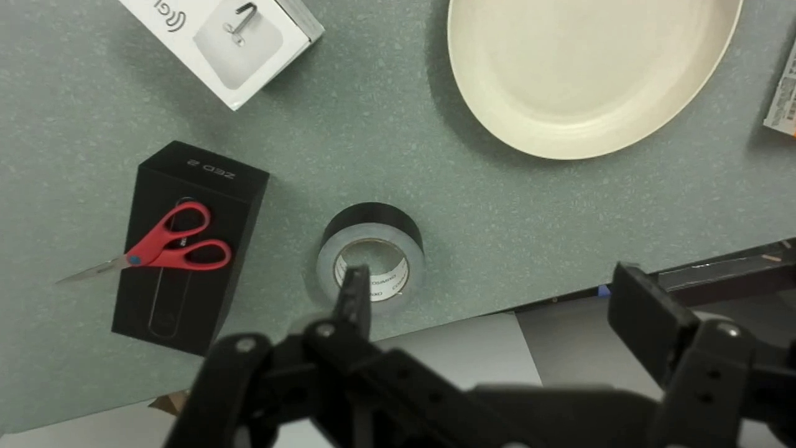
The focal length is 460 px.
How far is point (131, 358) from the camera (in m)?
0.602
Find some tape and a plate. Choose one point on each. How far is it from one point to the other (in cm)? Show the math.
Tape: pixel (373, 214), depth: about 47.8 cm
Plate: pixel (584, 137), depth: about 45.8 cm
Offset across the image: about 22.6 cm
Depth offset = 47.8 - 45.8 = 2.0 cm
Total distance = sqrt(offset across the image^2 + depth offset^2) = sqrt(22.6^2 + 2.0^2) = 22.7 cm
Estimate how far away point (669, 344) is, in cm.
12.6
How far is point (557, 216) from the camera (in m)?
0.518
